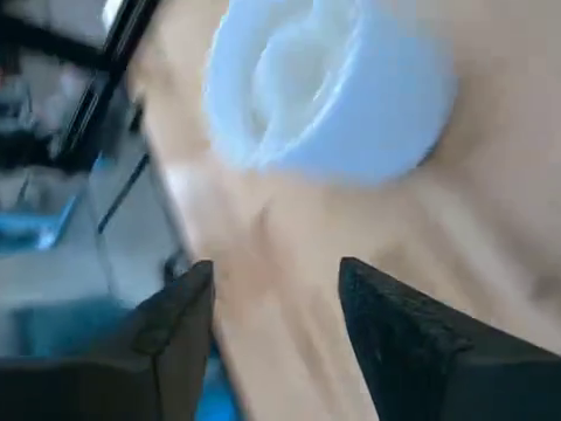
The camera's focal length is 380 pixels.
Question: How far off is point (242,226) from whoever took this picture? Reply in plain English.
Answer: Approximately 0.395 m.

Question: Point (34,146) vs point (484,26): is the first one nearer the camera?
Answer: nope

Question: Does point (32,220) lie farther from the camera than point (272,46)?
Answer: yep

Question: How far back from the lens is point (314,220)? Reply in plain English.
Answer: Somewhere near 0.333 m.

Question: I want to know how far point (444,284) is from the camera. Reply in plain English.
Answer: Estimated at 0.259 m.

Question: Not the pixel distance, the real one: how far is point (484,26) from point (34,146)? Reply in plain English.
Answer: 0.737 m

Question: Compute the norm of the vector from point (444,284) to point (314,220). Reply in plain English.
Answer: Estimated: 0.115 m.

